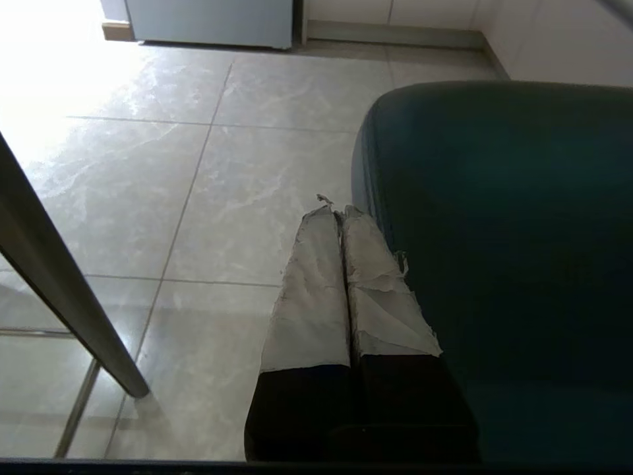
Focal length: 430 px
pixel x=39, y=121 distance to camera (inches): 50.9
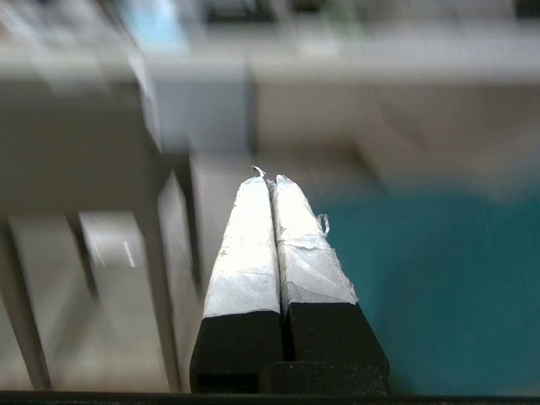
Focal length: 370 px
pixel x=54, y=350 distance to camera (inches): 41.0
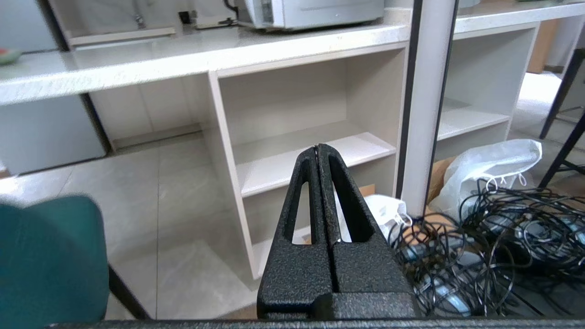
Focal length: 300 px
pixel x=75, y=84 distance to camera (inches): 23.5
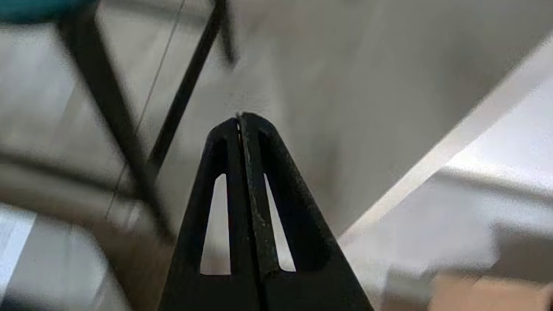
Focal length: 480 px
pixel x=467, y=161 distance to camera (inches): 15.2
